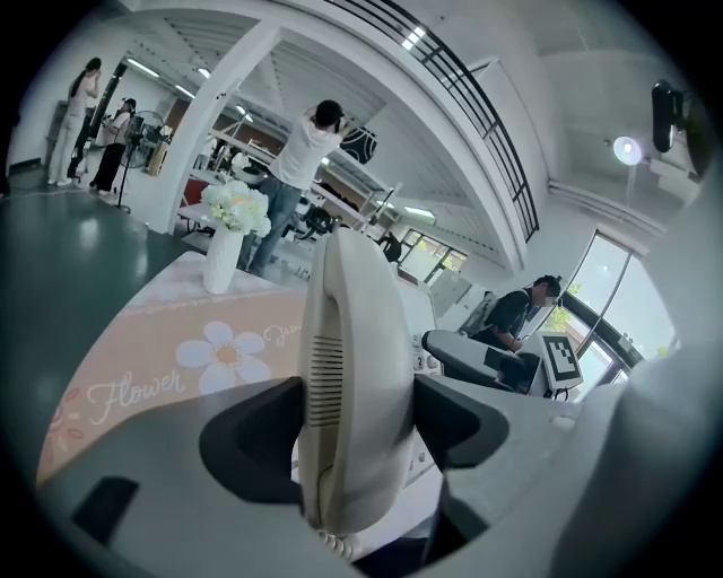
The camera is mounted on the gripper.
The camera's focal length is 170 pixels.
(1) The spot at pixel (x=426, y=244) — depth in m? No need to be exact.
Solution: 4.8 m
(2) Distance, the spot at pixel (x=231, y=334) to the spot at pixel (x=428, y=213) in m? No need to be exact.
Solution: 4.0 m
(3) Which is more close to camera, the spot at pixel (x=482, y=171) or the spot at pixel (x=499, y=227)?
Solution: The spot at pixel (x=482, y=171)
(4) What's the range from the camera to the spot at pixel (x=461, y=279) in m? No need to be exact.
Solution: 3.3 m
